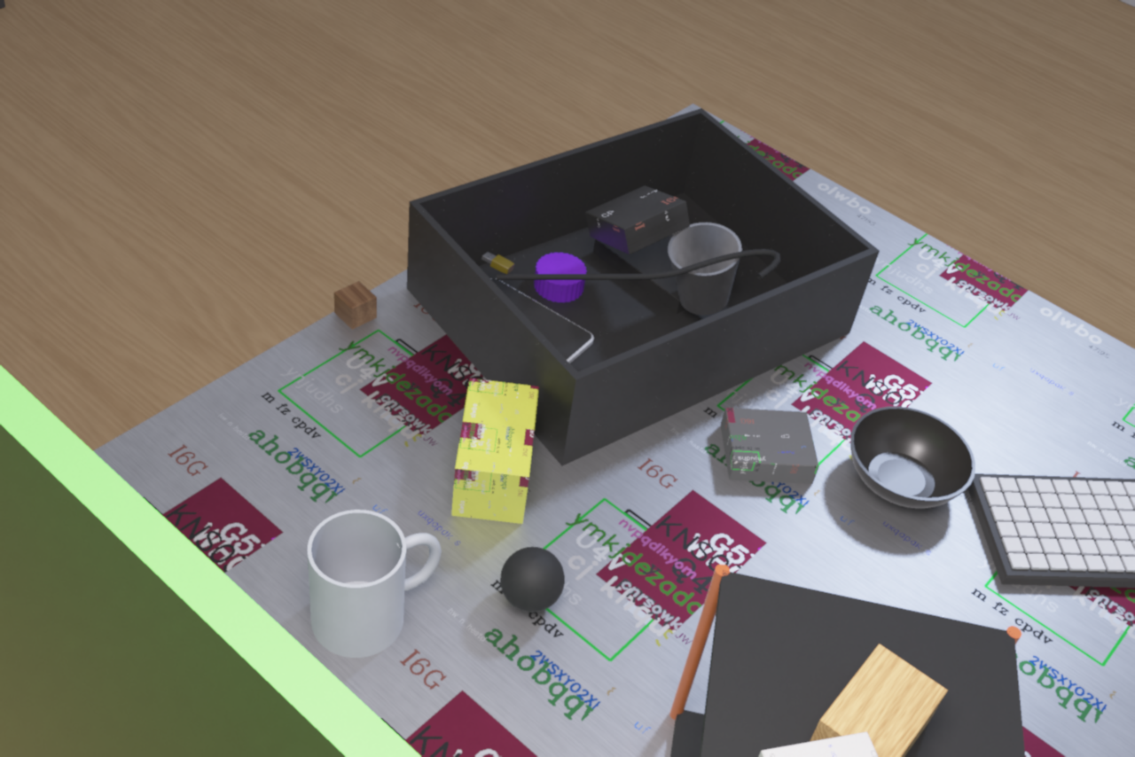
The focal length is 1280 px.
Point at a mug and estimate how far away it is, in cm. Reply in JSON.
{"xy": [362, 561], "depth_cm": 110.9}
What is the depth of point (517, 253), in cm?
147.6
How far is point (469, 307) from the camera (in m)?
1.303
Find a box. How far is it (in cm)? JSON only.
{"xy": [495, 451], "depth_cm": 116.8}
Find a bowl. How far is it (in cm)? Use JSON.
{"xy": [911, 456], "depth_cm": 131.2}
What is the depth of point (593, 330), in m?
1.398
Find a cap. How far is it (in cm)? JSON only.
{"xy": [559, 286], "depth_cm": 140.8}
